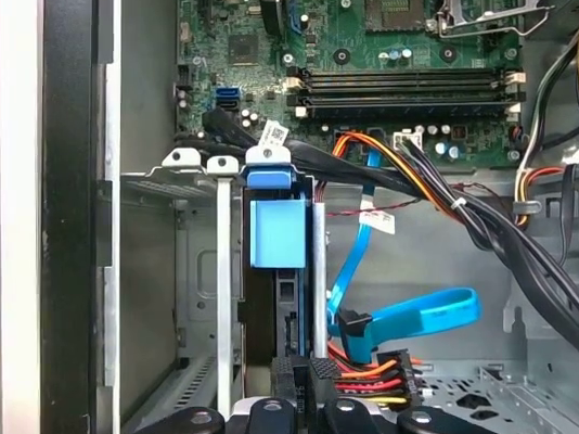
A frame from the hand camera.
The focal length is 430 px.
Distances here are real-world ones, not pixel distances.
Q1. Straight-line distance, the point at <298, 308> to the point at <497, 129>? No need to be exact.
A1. 22 centimeters

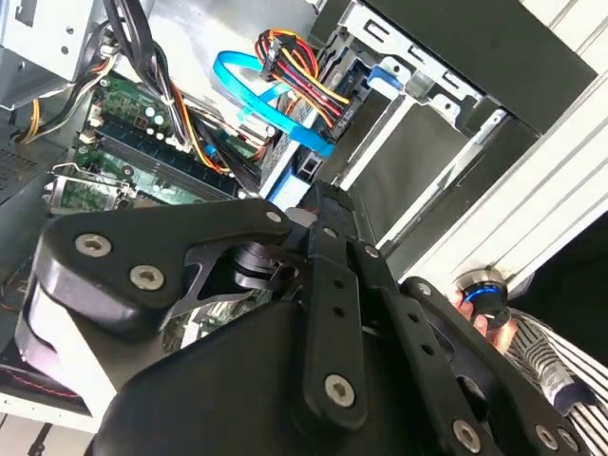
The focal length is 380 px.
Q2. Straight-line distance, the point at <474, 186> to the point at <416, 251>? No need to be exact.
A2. 5 centimeters

